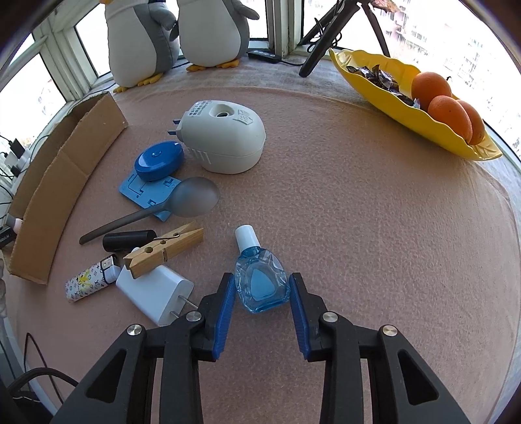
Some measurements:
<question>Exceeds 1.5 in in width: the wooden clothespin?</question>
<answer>nope</answer>
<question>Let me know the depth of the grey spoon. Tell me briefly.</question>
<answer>Somewhere near 5.3 in.</answer>
